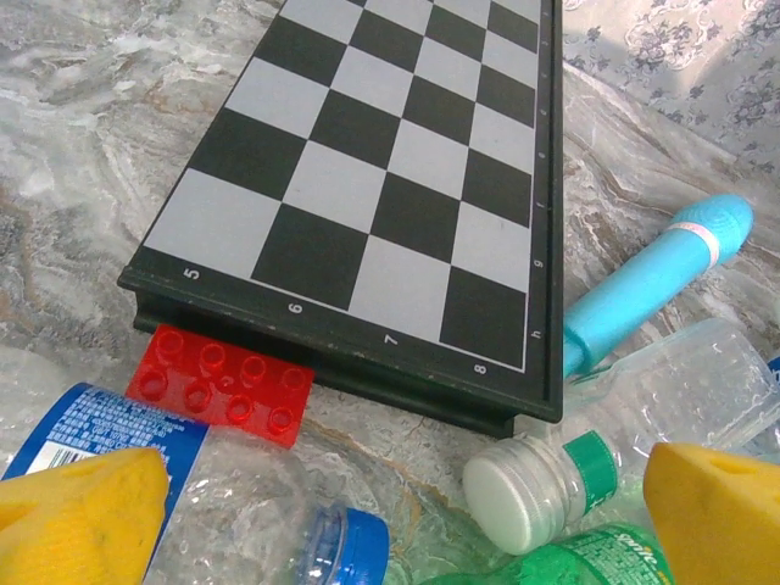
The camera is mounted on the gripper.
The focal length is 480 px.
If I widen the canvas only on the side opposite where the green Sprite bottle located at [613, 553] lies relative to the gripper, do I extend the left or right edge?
left

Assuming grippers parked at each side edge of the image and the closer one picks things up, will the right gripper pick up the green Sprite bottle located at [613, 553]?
yes

